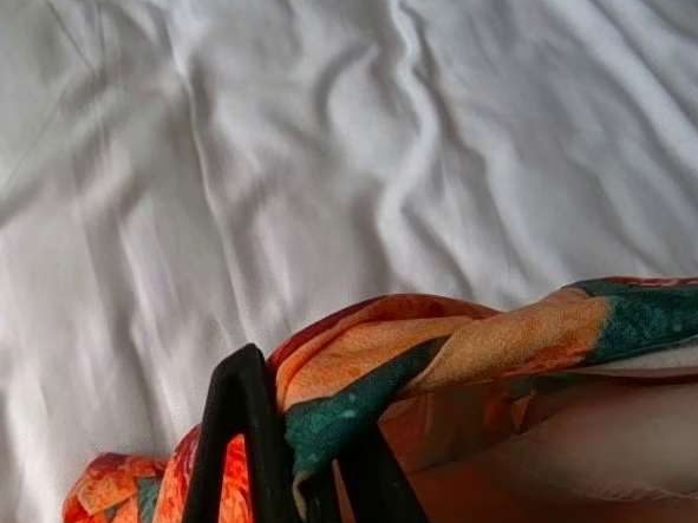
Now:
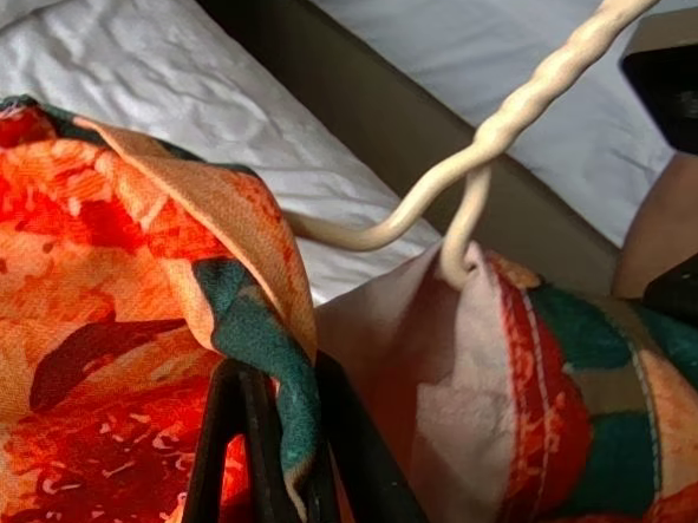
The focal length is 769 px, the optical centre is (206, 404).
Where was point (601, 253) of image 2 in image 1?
out of view
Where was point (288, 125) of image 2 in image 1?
out of view
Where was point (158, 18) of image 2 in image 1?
out of view
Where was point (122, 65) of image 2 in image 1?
out of view
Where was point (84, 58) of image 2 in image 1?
out of view
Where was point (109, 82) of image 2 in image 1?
out of view
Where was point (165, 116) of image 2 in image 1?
out of view
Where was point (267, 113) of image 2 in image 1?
out of view
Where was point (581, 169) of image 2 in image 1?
out of view
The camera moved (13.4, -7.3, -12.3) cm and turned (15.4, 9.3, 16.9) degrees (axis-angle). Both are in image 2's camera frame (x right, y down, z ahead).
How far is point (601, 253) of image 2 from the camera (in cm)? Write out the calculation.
Match in image 1: out of view, so can't triangulate
Depth ≈ 120.1 cm
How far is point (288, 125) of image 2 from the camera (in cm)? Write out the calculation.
Match in image 1: out of view, so can't triangulate
Depth ≈ 81.4 cm
